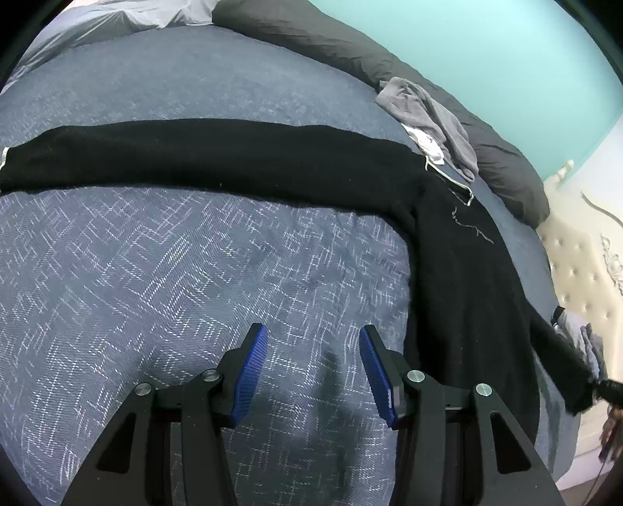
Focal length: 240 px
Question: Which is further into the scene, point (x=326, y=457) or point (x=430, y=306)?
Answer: Point (x=430, y=306).

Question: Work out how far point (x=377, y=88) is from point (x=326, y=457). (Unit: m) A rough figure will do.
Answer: 0.95 metres.

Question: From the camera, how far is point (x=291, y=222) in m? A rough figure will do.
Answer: 0.19 metres.

